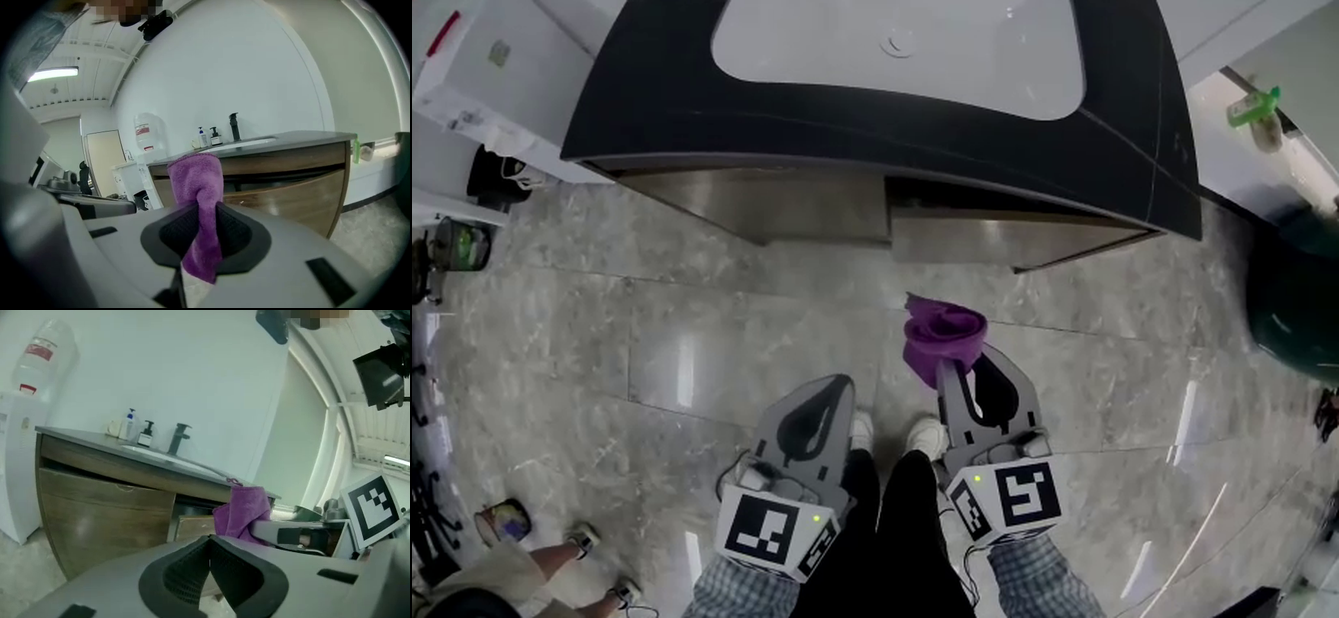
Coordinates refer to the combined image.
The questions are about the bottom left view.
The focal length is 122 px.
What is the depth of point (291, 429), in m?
1.262
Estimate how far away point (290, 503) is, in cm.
166.1
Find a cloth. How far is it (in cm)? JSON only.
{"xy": [244, 510], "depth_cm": 16.9}
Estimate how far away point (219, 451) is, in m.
0.835
